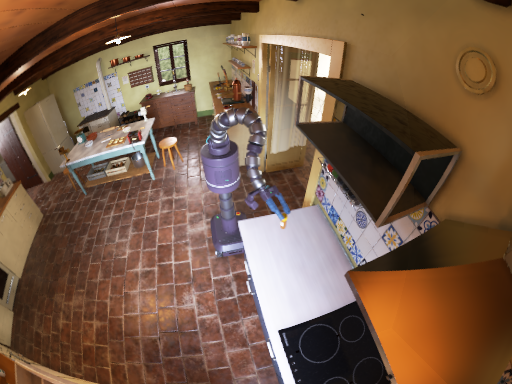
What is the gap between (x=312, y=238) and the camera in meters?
1.24

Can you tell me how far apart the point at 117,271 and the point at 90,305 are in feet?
1.92

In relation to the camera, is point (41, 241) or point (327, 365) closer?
point (327, 365)

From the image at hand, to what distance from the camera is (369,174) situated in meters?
0.64

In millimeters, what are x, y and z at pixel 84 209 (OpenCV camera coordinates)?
(-2908, 297, 2534)

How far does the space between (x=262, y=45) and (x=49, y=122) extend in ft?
15.06

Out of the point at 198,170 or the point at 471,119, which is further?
the point at 198,170

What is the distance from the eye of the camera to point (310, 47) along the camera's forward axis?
40.40 inches

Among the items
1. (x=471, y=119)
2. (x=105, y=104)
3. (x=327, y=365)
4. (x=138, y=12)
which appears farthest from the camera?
(x=105, y=104)

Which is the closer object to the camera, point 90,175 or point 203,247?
point 203,247

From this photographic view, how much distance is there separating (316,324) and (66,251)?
3301mm

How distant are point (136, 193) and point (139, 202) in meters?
0.24

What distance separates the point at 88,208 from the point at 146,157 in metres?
1.41

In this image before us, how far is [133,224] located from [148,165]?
3.170 feet

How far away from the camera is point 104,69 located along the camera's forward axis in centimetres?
318.1

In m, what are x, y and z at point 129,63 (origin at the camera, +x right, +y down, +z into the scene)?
(-2.933, -2.980, 3.346)

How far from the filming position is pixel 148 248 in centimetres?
214.3

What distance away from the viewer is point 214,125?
1.18 m

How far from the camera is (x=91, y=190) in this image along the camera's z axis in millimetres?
2866

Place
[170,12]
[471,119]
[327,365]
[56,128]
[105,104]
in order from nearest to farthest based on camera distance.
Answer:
[471,119] < [327,365] < [170,12] < [56,128] < [105,104]

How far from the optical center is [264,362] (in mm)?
1321

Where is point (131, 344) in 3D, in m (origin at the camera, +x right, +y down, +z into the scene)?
(-1.227, 1.503, 1.307)

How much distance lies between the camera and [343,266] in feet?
3.57
